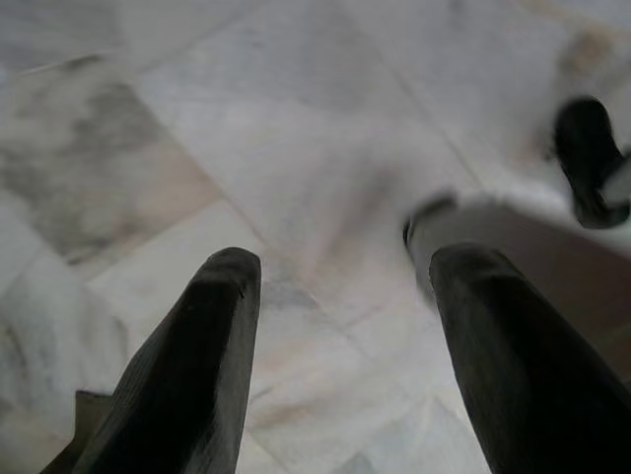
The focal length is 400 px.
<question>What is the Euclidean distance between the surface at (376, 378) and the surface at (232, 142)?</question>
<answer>45.5 cm</answer>
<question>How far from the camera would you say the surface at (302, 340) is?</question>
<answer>68.1 cm</answer>
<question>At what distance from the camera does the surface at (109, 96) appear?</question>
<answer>62.3 cm</answer>
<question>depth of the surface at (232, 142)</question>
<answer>61.8 cm</answer>
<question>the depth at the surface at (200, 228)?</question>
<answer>65.5 cm</answer>
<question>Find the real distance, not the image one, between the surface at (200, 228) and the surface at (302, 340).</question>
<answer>25.2 cm</answer>
